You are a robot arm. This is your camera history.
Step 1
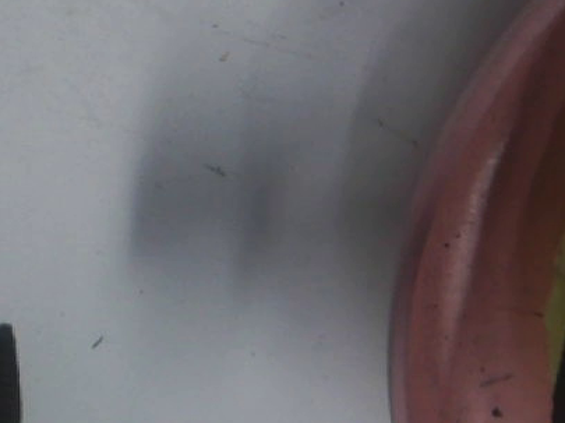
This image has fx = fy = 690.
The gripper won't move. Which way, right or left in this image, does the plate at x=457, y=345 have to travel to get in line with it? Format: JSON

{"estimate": "left"}

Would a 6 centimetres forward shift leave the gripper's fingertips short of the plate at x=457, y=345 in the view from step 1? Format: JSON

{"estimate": false}

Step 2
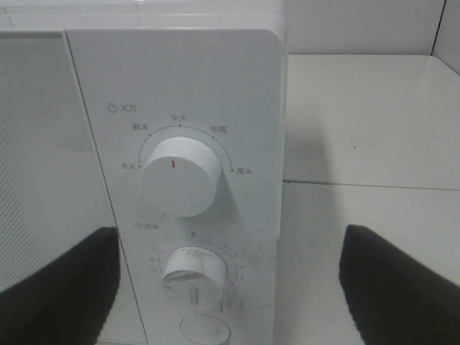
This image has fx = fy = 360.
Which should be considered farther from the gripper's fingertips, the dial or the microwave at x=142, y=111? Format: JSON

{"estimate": "microwave"}

